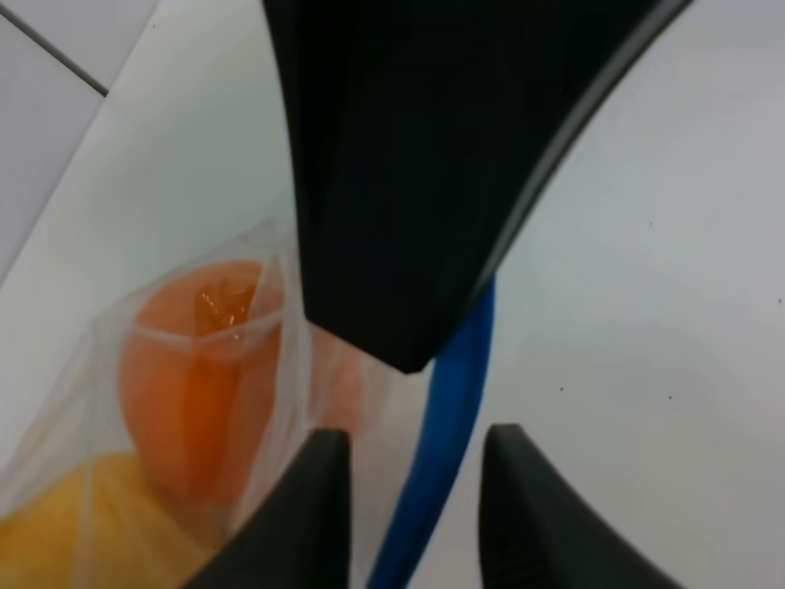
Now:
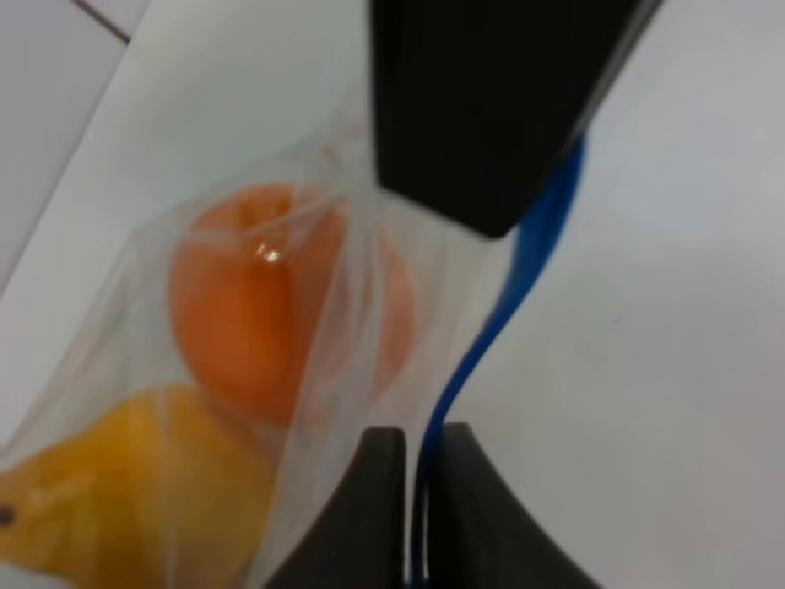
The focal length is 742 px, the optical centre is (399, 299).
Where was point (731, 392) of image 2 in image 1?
[639, 487]
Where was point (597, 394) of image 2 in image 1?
hidden
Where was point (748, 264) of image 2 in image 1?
[657, 363]
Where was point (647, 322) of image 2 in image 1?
[565, 415]
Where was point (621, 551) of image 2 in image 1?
out of view
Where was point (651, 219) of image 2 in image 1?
[572, 314]
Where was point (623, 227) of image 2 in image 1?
[546, 321]
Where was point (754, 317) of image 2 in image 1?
[662, 415]
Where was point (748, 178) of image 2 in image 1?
[659, 280]
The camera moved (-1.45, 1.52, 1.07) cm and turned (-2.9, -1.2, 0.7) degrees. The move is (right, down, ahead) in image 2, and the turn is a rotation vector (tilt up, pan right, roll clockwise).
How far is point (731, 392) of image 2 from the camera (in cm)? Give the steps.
Same point in image 1: (639, 487)
Lens distortion: small
Without the rotation = (639, 487) rotated by (2.9, 1.2, -0.7) degrees = (655, 446)
Parallax in x = 655 − 731 = -76 px
Pixels from centre = 655 − 399 = 256 px
Depth = (focal length × move right − pixels from centre × move ahead) ÷ parallax = (742 × (-1.45) − 256 × 1.07) ÷ (-76) = (-1075.9 − 273.92) ÷ (-76) = -1349.82 ÷ (-76) = 17.8 cm
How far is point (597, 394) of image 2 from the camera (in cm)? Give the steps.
Same point in image 1: hidden, so can't triangulate
Estimated depth ≈ 19.8 cm
